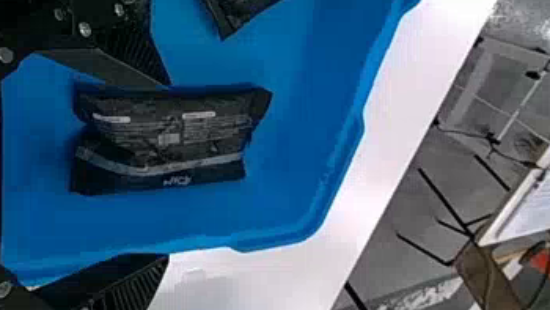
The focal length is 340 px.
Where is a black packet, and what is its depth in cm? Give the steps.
Pixel: (164, 139)
Opposite edges: (81, 139), (248, 143)
Span in pixels = √((248 - 81)² + (143 - 139)²) = 167 px
Physical span ≈ 11.8 cm
Distance from the camera = focal length × physical span / span in pixels = 340 × 11.8 / 167 = 24.0 cm
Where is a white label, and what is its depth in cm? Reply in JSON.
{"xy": [106, 118], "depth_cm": 20.9}
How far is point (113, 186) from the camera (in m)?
0.240
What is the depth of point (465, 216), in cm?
258.0
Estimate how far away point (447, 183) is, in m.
2.137
